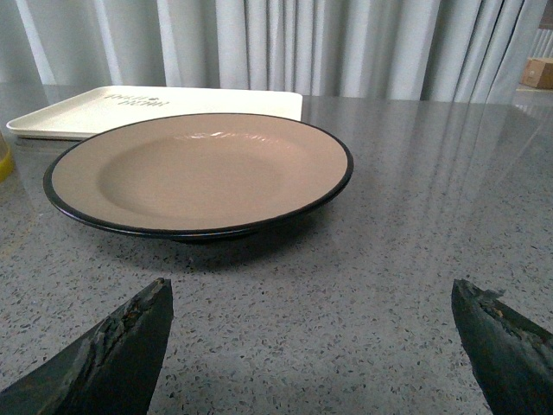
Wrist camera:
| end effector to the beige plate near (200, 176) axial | 7.8in |
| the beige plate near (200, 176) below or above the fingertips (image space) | above |
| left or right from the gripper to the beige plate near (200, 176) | left |
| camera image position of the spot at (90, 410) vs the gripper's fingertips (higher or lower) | lower |
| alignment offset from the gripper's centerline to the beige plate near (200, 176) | left 2.9in, down 2.1in |
